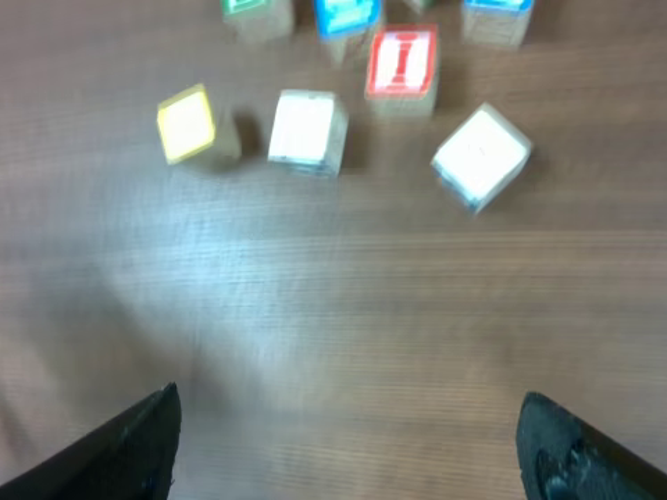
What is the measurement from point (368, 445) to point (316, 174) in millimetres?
147

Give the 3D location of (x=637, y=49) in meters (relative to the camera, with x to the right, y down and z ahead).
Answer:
(0.150, -0.099, 0.214)

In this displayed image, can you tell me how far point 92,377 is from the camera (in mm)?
281

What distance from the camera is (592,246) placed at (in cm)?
21.1

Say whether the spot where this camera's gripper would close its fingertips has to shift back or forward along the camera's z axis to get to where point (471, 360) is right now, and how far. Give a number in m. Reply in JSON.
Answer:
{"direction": "forward", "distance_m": 0.126}

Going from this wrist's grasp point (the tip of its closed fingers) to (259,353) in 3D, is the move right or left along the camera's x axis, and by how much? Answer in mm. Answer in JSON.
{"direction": "left", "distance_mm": 44}

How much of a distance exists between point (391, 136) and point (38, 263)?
0.245 m

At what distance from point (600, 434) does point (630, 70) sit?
0.696 feet

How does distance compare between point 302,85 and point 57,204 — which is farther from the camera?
point 57,204

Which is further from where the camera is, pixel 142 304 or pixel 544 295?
pixel 142 304

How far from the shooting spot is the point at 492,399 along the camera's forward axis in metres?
0.216

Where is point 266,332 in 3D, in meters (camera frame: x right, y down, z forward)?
(-0.037, 0.046, 0.253)

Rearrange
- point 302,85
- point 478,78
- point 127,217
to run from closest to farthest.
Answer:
point 478,78, point 302,85, point 127,217

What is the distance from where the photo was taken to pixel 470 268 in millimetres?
226

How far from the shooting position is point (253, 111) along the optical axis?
27.0 cm

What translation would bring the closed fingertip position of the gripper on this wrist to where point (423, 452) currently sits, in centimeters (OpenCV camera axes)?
(4.2, 6.6, 12.8)

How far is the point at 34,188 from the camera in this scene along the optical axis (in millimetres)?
311

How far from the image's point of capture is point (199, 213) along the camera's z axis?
27.3 centimetres

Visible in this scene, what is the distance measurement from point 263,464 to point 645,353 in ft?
0.652

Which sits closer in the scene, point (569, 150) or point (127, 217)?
point (569, 150)

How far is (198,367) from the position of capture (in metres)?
0.262

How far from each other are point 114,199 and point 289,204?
0.393ft

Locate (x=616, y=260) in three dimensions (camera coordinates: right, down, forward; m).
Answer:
(0.134, 0.005, 0.208)

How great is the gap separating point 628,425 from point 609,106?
5.98 inches

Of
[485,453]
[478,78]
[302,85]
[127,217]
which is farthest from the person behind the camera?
[127,217]

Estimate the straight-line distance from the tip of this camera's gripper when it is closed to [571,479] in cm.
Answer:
4.3

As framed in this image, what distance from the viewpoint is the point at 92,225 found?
0.294 metres
